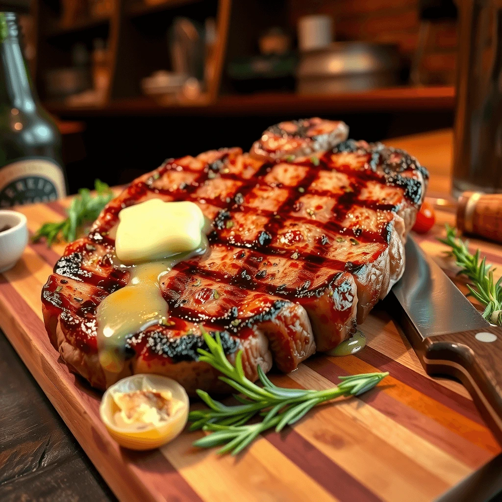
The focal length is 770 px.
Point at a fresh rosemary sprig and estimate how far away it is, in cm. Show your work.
Pixel: (259, 401)
Endpoints: (189, 414), (387, 374)
Size in pixels = √((387 − 189)² + (414 − 374)²) = 202 px
Actual size ≈ 9.2 cm
Depth = focal length × actual size ÷ size in pixels = 770 × 9.2 ÷ 202 = 35.1 cm
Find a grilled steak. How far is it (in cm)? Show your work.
Pixel: (256, 254)
Endpoints: (54, 341), (424, 179)
Size in pixels = √((424 − 54)² + (341 − 179)²) = 404 px
Actual size ≈ 22.1 cm
Depth = focal length × actual size ÷ size in pixels = 770 × 22.1 ÷ 404 = 42.1 cm
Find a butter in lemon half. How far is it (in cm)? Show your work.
Pixel: (144, 411)
Endpoints: (101, 416), (188, 405)
Size in pixels = √((188 − 101)² + (416 − 405)²) = 88 px
Actual size ≈ 3.9 cm
Depth = focal length × actual size ÷ size in pixels = 770 × 3.9 ÷ 88 = 34.1 cm
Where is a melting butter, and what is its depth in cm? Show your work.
Pixel: (146, 268)
Endpoints: (107, 384), (176, 203)
Size in pixels = √((176 − 107)² + (384 − 203)²) = 194 px
Actual size ≈ 10.6 cm
Depth = focal length × actual size ÷ size in pixels = 770 × 10.6 ÷ 194 = 42.1 cm
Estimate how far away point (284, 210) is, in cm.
46.0
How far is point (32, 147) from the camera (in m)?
0.616
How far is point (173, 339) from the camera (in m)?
0.360
